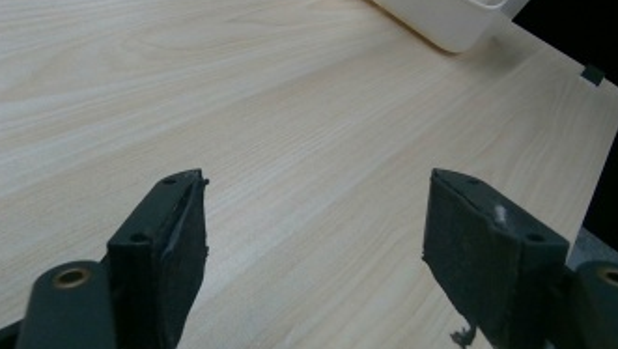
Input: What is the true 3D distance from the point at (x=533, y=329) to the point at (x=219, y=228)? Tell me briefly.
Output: Close to 128 millimetres.
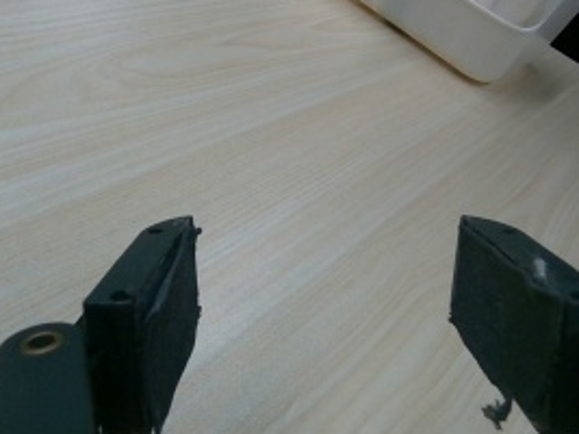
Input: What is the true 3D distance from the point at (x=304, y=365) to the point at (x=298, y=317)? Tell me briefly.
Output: Close to 19 millimetres.
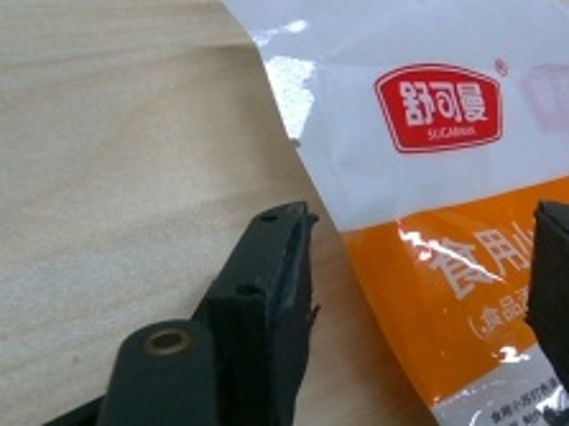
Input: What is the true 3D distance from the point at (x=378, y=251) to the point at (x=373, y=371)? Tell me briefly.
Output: Close to 26 millimetres.
